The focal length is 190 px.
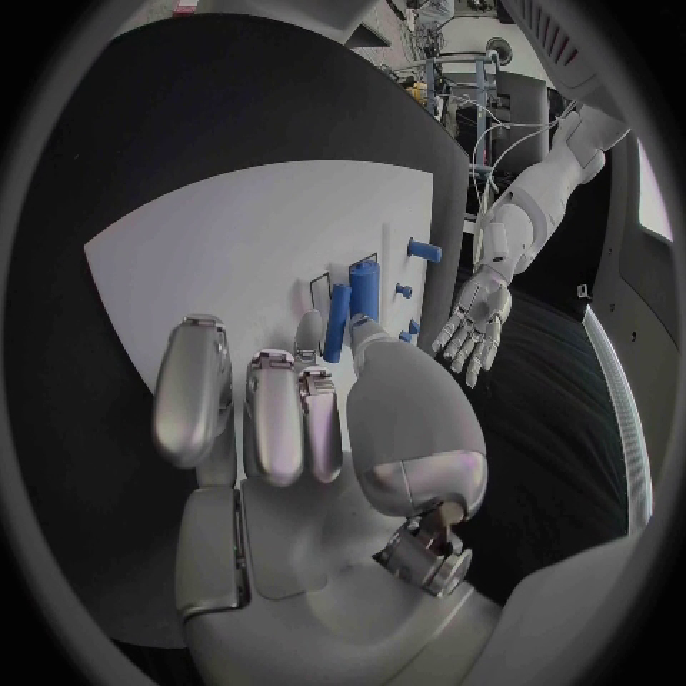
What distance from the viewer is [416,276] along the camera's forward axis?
0.29 meters

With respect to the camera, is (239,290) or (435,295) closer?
(239,290)

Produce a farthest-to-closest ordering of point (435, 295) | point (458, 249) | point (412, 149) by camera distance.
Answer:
point (458, 249) > point (435, 295) > point (412, 149)

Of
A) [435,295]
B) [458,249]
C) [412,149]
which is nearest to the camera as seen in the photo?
[412,149]

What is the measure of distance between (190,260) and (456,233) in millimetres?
608

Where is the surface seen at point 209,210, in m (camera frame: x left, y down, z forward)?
(0.069, -0.056, 0.080)

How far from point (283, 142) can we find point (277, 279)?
75 millimetres

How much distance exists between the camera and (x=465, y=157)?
0.39 m

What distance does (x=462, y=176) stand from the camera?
0.39 m

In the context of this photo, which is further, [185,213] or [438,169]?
[438,169]

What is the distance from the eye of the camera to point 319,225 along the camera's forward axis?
13.6cm

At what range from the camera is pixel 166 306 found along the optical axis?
0.08 meters

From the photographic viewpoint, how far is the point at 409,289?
0.764ft

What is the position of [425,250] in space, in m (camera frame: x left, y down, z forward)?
(-0.112, -0.095, 0.223)

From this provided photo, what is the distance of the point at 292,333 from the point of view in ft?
0.49

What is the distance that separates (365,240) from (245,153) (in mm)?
126

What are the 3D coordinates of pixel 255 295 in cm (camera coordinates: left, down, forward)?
(5.4, -2.5, 11.7)

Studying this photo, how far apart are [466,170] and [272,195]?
2.085 feet

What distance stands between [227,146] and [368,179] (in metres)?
0.13

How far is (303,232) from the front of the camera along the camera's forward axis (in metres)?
0.13

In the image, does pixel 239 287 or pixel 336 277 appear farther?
pixel 336 277

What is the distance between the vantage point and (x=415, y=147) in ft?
0.66

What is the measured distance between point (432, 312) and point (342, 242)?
0.38 meters
